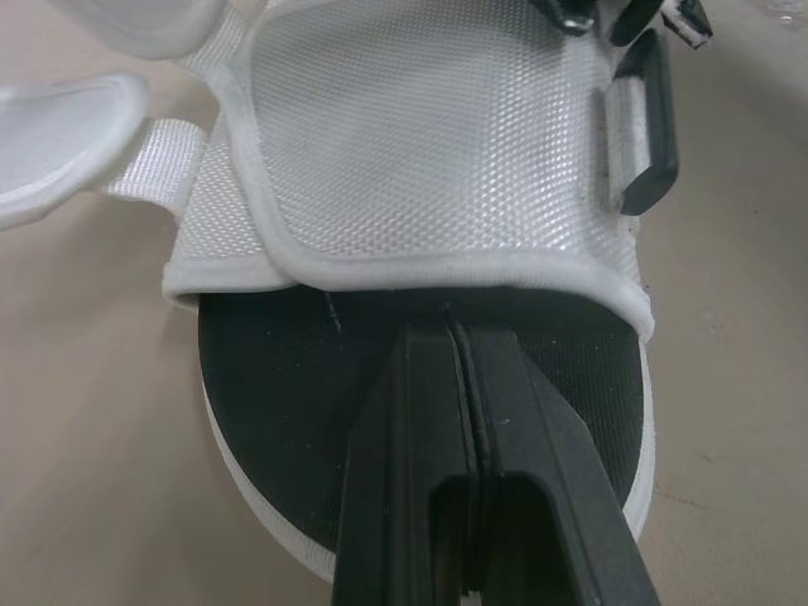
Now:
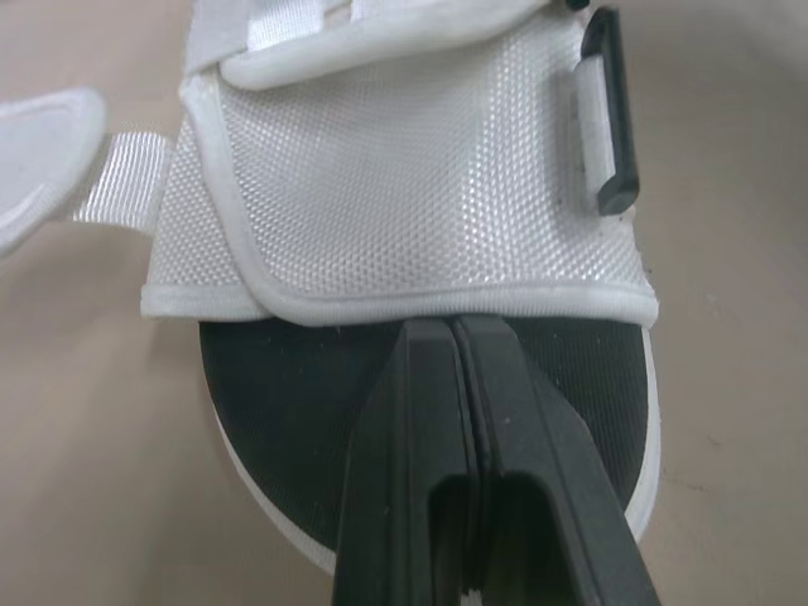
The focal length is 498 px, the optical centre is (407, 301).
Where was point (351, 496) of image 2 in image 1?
on the gripper
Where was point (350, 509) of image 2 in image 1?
on the gripper
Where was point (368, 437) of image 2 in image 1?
on the gripper
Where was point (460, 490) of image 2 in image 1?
on the gripper
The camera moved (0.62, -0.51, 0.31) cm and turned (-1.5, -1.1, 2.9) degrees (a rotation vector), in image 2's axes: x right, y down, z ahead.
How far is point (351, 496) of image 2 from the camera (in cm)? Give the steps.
Same point in image 1: it moves with the camera, so can't triangulate
Depth by eye: about 5.7 cm
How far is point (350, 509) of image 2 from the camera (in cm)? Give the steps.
Same point in image 1: it moves with the camera, so can't triangulate
Depth by eye: about 5.5 cm
